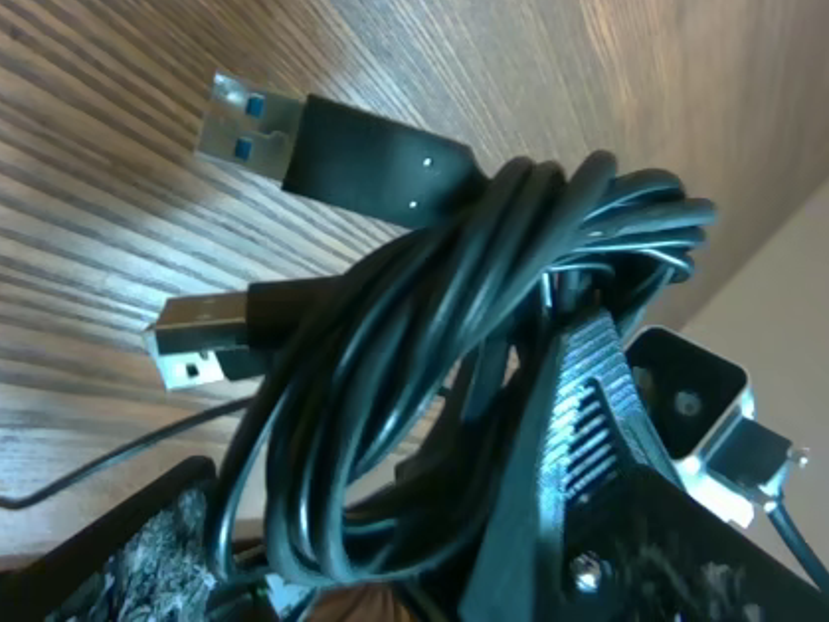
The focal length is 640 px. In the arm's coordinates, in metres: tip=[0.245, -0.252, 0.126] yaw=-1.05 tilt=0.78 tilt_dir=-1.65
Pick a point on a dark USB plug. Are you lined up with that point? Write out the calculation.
Dark USB plug: pixel (353, 159)
Going straight down, the gripper lands at: (275, 313)
Error right in the image ~ 0.019 m
Error up in the image ~ 0.027 m
Image right, in the arm's axes = (cos(yaw), sin(yaw)) = (cos(-1.05), sin(-1.05)) = (0.498, -0.867)
Image up, in the arm's axes = (-sin(yaw), cos(yaw)) = (0.867, 0.498)
Move = error right * image right + error up * image up = 0.019 * (0.498, -0.867) + 0.027 * (0.867, 0.498) = (0.033, -0.003) m
Goal = tip + move = (0.245, -0.252) + (0.033, -0.003) = (0.278, -0.255) m
Distance to move = sqrt(0.033**2 + (-0.003)**2) = 0.033 m
Lined up (within 0.02 m)? 0.033 >= 0.02, so no
